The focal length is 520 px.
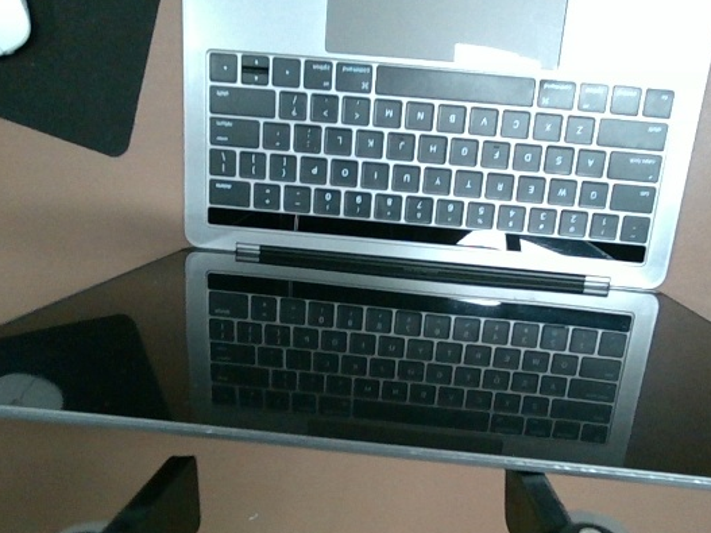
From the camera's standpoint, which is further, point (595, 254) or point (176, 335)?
point (595, 254)

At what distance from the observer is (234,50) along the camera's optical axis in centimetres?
31.1

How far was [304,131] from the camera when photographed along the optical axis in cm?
31.6

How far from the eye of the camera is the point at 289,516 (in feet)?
1.264

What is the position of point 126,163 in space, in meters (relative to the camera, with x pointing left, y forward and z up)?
(0.145, 0.340, 0.065)

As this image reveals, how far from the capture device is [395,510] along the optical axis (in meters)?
0.374

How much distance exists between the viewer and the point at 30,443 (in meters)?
0.395

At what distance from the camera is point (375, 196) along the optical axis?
0.320m

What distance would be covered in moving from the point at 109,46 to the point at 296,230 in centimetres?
15.7

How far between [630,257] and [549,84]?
116 mm

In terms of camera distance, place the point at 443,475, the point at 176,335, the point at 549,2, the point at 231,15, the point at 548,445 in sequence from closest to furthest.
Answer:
the point at 548,445, the point at 176,335, the point at 549,2, the point at 231,15, the point at 443,475

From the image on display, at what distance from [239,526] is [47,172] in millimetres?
282

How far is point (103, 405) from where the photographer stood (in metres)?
0.169

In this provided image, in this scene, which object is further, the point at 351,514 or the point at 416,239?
the point at 351,514

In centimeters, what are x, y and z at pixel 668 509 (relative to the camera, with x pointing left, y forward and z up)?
(-22.0, 35.1, -17.1)

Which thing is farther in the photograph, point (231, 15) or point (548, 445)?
point (231, 15)

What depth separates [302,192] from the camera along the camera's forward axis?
12.80 inches

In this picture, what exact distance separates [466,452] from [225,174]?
235 mm

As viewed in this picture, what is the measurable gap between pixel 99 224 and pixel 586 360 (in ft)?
1.002

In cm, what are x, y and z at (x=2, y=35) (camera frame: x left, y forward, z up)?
(20.5, 31.6, 13.4)

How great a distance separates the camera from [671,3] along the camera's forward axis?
0.278m

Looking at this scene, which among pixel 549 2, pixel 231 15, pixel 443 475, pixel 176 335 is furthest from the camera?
pixel 443 475

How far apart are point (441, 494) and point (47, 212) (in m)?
0.329
